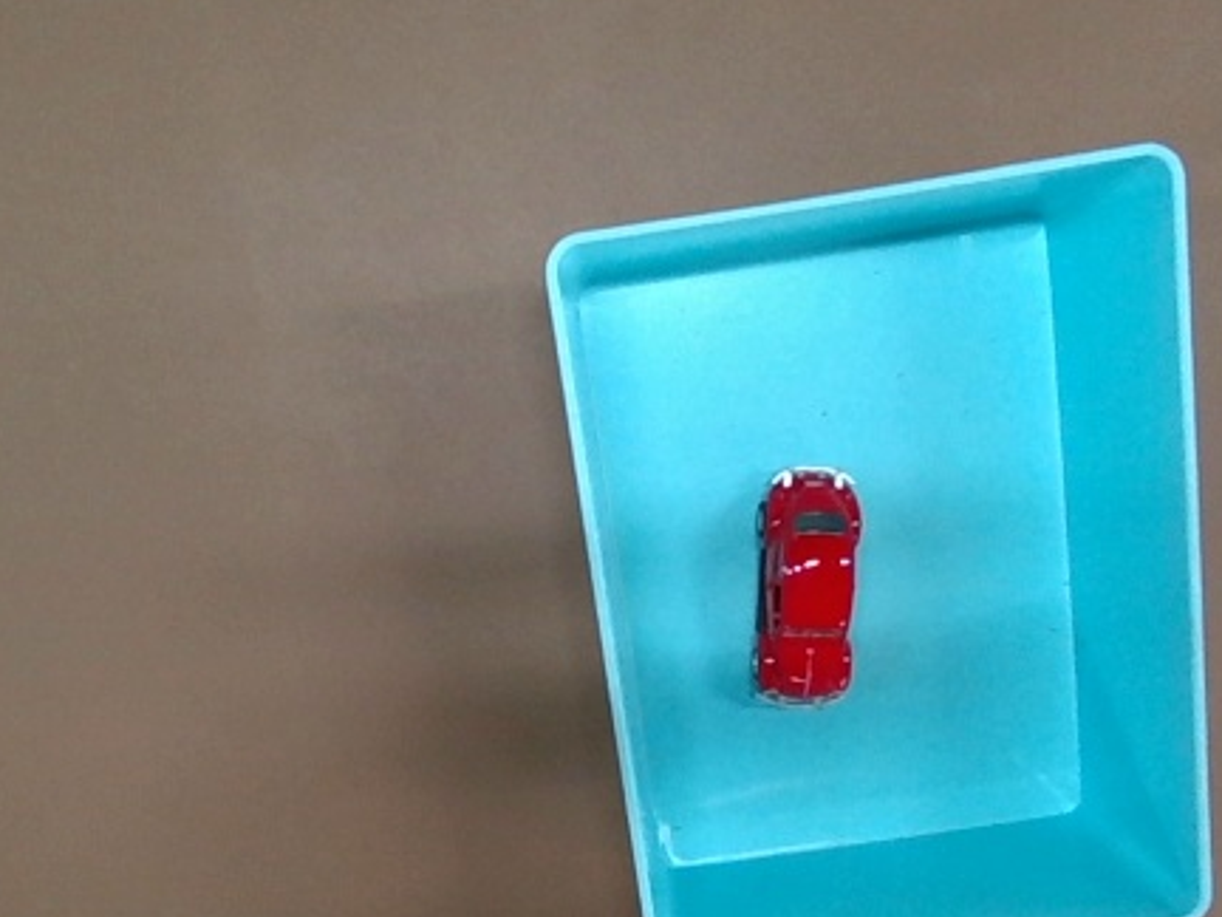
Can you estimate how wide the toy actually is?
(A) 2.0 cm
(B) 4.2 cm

(B)

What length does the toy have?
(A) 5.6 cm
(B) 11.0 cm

(B)

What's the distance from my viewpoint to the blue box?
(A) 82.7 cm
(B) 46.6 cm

(B)

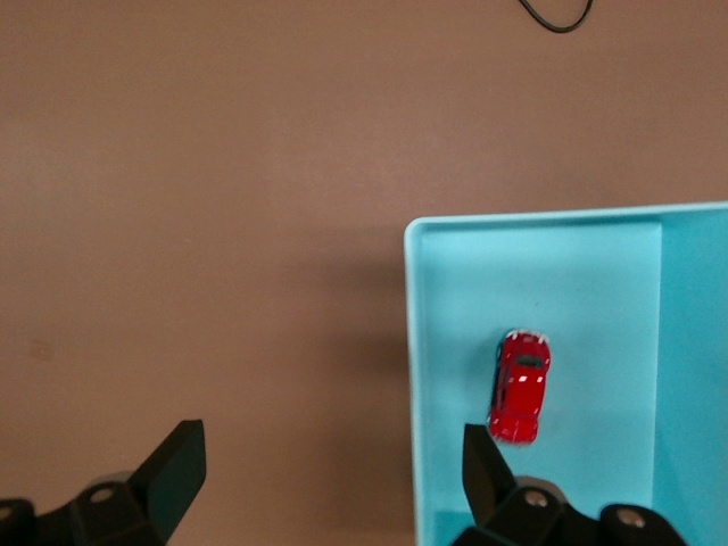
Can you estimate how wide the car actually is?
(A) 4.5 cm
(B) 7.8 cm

(A)

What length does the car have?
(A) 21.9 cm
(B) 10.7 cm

(B)

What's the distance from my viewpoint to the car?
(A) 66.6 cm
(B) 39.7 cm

(B)

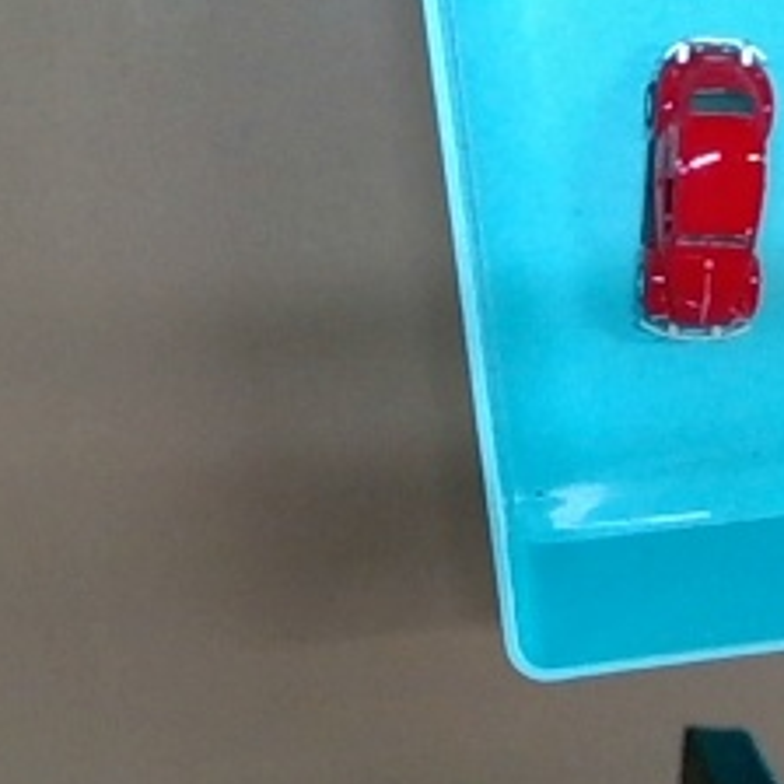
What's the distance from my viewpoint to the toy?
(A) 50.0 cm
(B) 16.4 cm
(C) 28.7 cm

(A)

